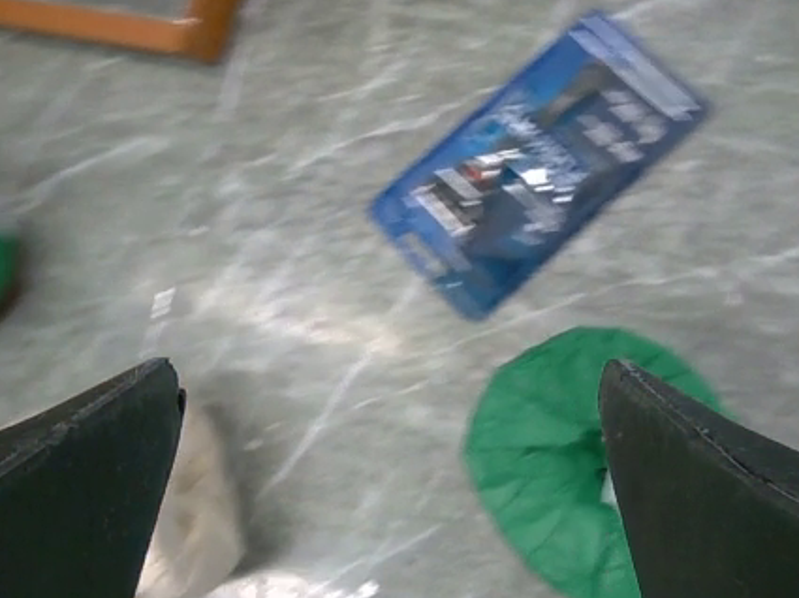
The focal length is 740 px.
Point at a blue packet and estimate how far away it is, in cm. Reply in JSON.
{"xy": [493, 202], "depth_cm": 44.3}
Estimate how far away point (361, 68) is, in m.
0.489
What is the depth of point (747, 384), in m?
0.407
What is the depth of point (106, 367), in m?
0.468
